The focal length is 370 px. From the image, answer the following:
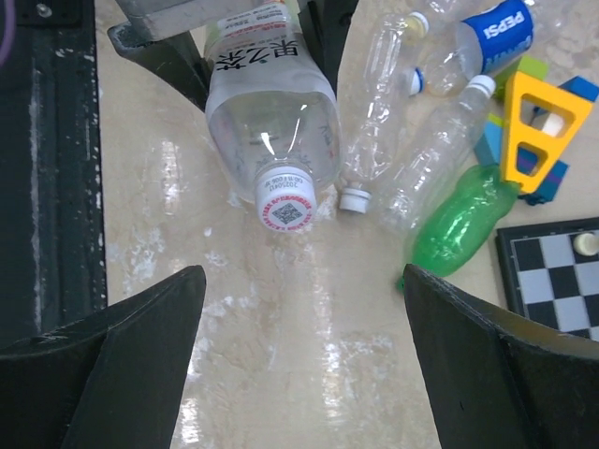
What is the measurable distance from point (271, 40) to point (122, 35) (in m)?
0.10

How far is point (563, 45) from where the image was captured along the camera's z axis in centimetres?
48.6

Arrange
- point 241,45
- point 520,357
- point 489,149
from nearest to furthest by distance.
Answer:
point 520,357
point 241,45
point 489,149

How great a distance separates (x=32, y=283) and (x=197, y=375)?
0.620 ft

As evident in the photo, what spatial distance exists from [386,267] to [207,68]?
28.4cm

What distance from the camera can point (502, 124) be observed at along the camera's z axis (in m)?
0.41

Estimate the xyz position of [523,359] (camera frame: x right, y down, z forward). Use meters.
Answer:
(0.040, 0.024, 0.067)

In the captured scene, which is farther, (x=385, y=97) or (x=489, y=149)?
(x=489, y=149)

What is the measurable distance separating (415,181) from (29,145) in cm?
40.8

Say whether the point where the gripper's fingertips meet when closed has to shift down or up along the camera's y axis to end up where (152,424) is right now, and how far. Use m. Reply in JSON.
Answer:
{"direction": "down", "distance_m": 0.035}

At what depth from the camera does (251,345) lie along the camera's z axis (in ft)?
1.26

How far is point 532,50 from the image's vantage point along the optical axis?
46.2cm

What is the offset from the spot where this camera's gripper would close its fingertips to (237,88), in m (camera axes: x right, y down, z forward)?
(-0.035, -0.092, 0.041)

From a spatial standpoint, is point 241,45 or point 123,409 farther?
point 241,45

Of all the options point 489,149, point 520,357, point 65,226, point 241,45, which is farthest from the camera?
point 489,149

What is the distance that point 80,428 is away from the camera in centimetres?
7.1

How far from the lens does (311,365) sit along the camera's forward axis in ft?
1.27

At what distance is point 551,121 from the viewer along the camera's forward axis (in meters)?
0.41

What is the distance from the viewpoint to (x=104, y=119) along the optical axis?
1.333 ft

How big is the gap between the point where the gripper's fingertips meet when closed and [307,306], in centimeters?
25.6

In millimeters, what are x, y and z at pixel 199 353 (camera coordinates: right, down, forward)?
(-111, 127, 378)

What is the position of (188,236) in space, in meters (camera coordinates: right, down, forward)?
(-0.127, 0.006, 0.396)

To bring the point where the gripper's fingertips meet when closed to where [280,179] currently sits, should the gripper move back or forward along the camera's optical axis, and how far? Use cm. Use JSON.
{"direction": "forward", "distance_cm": 2.4}

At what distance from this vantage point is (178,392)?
121 millimetres

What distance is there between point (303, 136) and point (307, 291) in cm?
23.8

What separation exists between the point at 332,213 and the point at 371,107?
0.12 m

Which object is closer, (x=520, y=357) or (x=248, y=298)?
(x=520, y=357)
